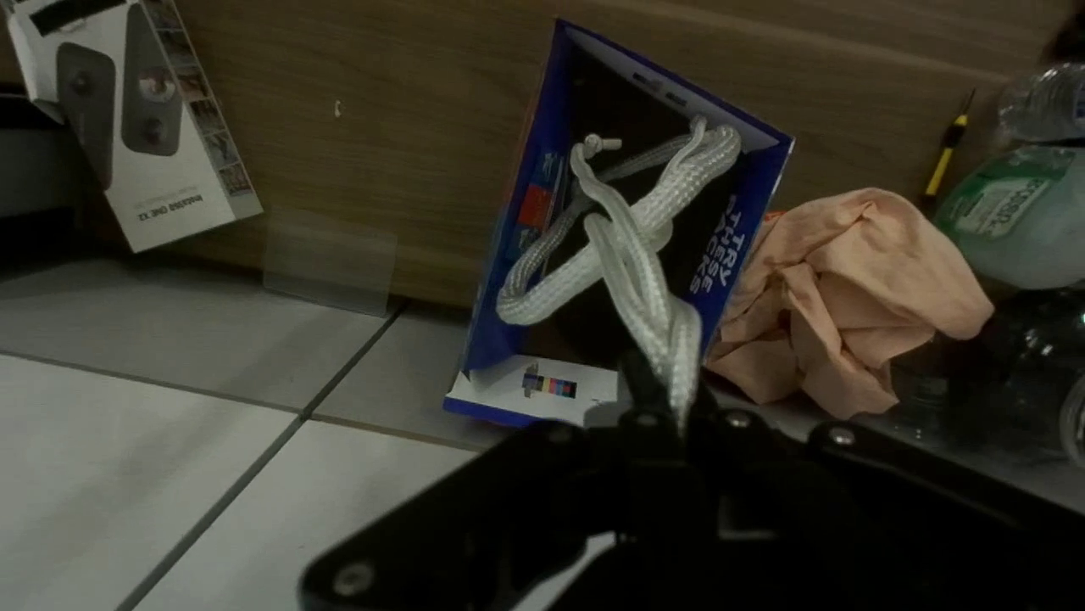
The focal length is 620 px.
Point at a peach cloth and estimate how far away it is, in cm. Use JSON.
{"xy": [847, 297], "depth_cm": 55.7}
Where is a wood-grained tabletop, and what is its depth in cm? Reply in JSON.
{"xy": [364, 76], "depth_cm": 60.7}
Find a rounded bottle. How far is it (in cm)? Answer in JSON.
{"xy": [1008, 210], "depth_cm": 52.9}
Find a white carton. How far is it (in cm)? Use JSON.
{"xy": [148, 136], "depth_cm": 57.0}
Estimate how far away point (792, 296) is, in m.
0.578
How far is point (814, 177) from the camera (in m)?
0.632
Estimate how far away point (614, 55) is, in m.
0.400
